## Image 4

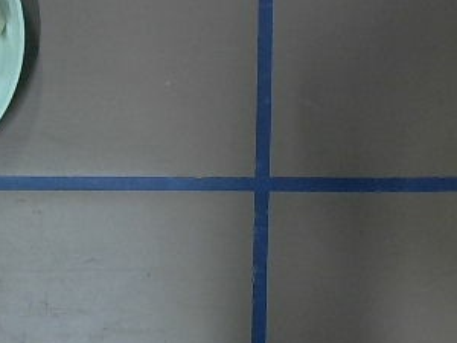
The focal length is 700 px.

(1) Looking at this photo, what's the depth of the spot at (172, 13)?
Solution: About 492 millimetres
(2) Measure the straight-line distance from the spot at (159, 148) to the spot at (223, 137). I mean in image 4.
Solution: About 45 millimetres
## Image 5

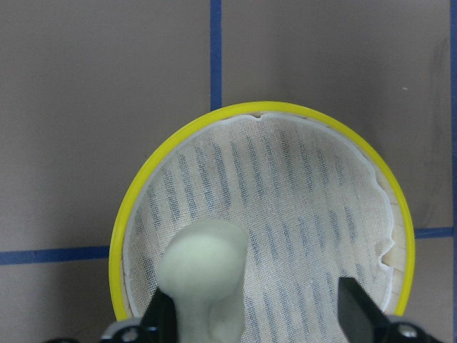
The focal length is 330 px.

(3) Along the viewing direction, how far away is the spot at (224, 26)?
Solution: About 282 millimetres
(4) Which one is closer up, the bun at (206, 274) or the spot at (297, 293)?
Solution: The bun at (206, 274)
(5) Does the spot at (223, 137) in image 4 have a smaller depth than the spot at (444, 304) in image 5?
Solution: No
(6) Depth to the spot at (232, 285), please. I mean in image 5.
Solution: About 170 millimetres
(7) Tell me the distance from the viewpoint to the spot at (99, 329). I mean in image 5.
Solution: About 261 millimetres
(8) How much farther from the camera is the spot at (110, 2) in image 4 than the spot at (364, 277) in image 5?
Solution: 219 millimetres
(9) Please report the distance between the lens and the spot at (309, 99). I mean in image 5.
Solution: About 297 millimetres
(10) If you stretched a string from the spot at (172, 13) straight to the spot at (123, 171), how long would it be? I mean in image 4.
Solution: About 114 millimetres
